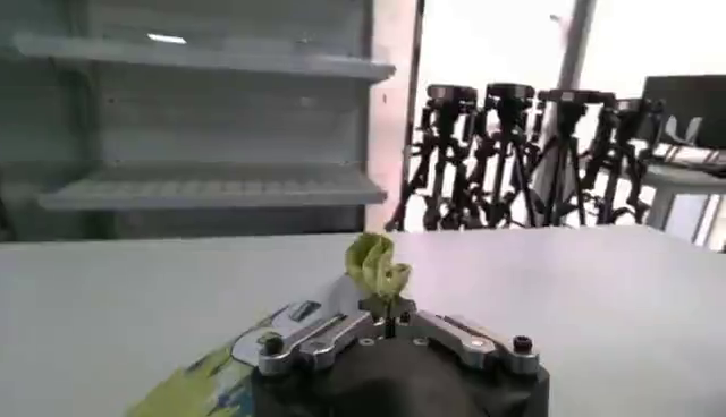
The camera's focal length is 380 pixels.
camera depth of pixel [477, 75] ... 68.1 inches.
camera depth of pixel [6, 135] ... 32.7 inches.
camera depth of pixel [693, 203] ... 91.9 inches.
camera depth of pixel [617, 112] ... 59.0 inches.
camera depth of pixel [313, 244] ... 23.2 inches.
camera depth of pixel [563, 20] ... 70.9 inches.
